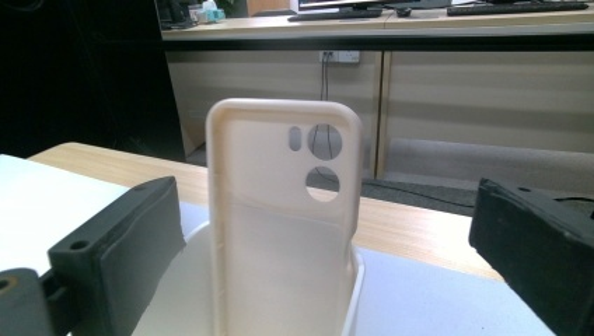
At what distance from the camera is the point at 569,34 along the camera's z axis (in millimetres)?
699

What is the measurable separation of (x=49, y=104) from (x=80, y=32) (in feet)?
1.076

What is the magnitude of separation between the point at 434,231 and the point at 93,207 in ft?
1.290

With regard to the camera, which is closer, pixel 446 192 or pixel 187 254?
pixel 187 254

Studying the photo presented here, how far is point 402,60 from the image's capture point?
3.929 ft

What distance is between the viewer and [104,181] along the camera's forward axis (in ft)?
1.501

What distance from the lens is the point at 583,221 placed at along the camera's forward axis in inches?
2.54

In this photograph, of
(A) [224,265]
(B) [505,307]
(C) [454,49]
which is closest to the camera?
(A) [224,265]

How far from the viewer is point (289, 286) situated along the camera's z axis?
0.172 meters

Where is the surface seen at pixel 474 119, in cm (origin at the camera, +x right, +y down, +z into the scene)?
(71.0, -19.0, 121.0)

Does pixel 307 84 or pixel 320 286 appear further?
pixel 307 84

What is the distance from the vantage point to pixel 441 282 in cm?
24.0

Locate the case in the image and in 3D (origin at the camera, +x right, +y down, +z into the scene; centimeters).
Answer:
(283,224), at (-0.7, 3.1, 16.4)

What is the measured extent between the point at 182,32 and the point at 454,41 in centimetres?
105.0

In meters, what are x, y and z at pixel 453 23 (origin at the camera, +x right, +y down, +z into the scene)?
(0.530, -0.488, 1.022)

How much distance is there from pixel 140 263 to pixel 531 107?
1.396m

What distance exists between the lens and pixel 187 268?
0.166 meters

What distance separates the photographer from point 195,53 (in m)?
1.518
